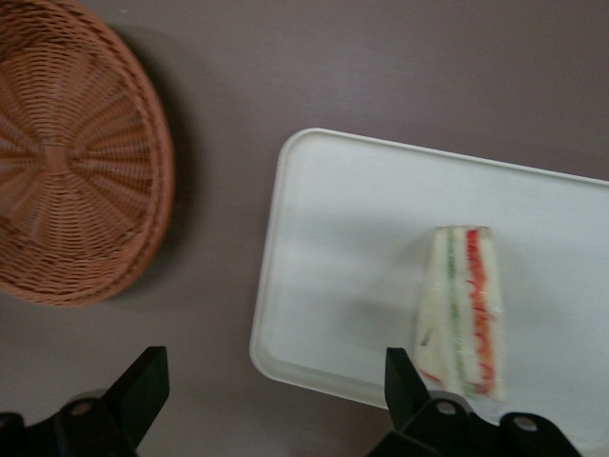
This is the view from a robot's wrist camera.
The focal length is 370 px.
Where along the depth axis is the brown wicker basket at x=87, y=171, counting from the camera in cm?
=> 37.9 cm
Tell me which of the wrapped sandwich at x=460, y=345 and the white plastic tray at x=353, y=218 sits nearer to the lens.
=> the wrapped sandwich
